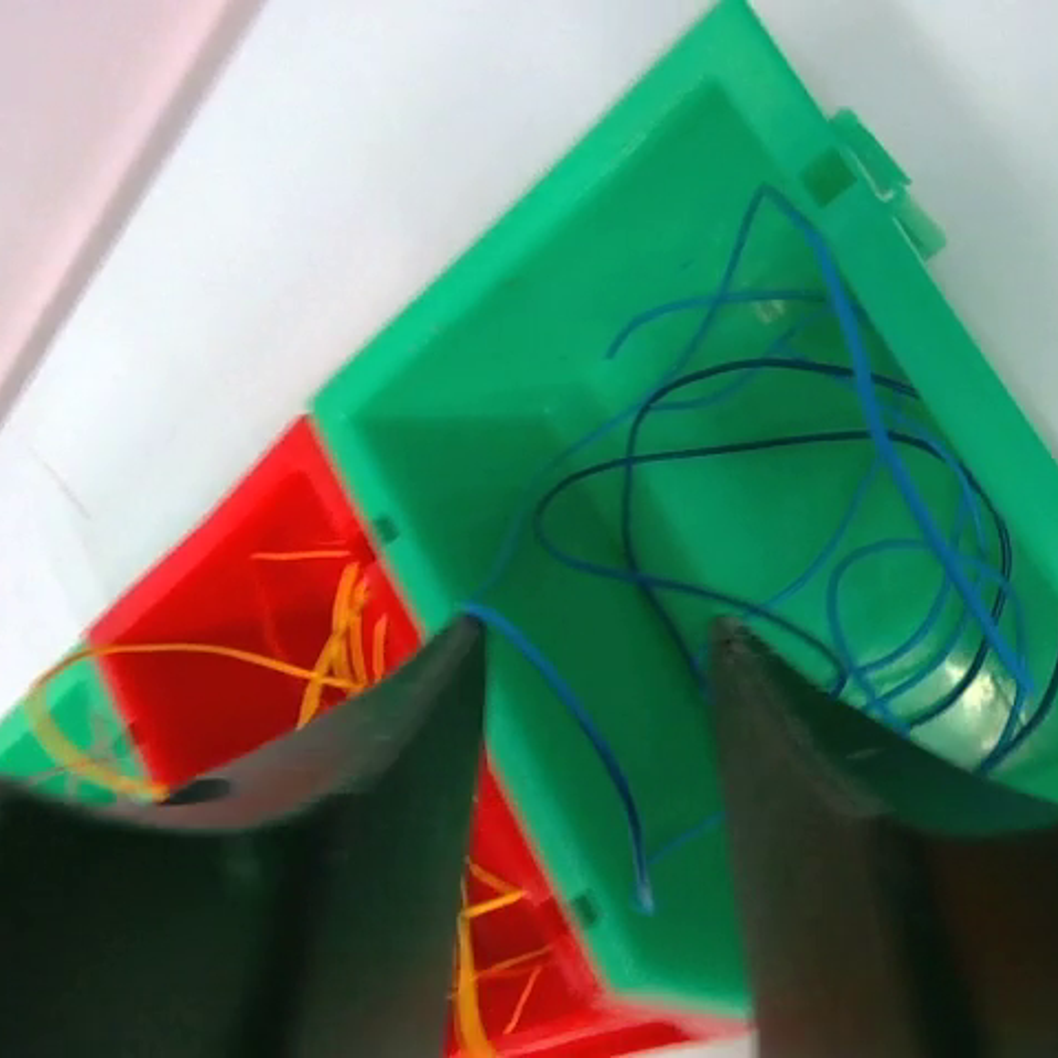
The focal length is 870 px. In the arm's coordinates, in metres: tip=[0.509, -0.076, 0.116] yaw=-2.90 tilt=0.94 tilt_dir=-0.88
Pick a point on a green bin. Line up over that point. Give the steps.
Green bin: at (457, 406)
Where the gripper would land: (773, 577)
Offset right in the image ≈ -0.060 m
Offset up in the image ≈ 0.044 m
Image right, in the arm's axes = (cos(yaw), sin(yaw)) = (cos(-2.90), sin(-2.90)) = (-0.971, -0.239)
Image up, in the arm's axes = (-sin(yaw), cos(yaw)) = (0.239, -0.971)
Move = offset right × image right + offset up × image up = -0.060 × (-0.971, -0.239) + 0.044 × (0.239, -0.971) = (0.069, -0.028) m
Goal = tip + move = (0.509, -0.076) + (0.069, -0.028) = (0.578, -0.104) m
Distance to move = √(0.069² + (-0.028)²) = 0.074 m
Already lined up (within 0.02 m)? 0.074 ≥ 0.02, so no
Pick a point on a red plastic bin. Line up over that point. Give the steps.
Red plastic bin: at (192, 710)
Where the gripper would land: (773, 577)
Offset right in the image ≈ -0.159 m
Offset up in the image ≈ -0.042 m
Image right, in the arm's axes = (cos(yaw), sin(yaw)) = (cos(-2.90), sin(-2.90)) = (-0.971, -0.239)
Image up, in the arm's axes = (-sin(yaw), cos(yaw)) = (0.239, -0.971)
Move = offset right × image right + offset up × image up = -0.159 × (-0.971, -0.239) + (-0.042) × (0.239, -0.971) = (0.144, 0.079) m
Goal = tip + move = (0.509, -0.076) + (0.144, 0.079) = (0.653, 0.003) m
Distance to move = √(0.144² + 0.079²) = 0.164 m
Already lined up (within 0.02 m)? 0.164 ≥ 0.02, so no
